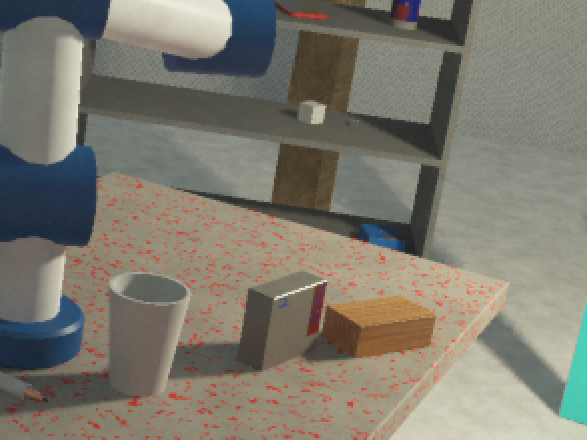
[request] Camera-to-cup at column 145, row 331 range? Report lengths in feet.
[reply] 3.9
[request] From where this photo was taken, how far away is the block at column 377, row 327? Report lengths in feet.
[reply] 4.5
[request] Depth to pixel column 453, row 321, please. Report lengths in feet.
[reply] 4.9
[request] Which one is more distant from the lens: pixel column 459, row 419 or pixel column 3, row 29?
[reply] pixel column 459, row 419
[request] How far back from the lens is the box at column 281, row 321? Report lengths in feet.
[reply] 4.2
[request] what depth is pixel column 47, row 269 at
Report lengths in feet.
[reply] 4.0
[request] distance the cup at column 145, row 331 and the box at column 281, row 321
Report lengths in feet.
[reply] 0.5
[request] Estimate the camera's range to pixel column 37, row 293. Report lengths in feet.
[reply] 4.0
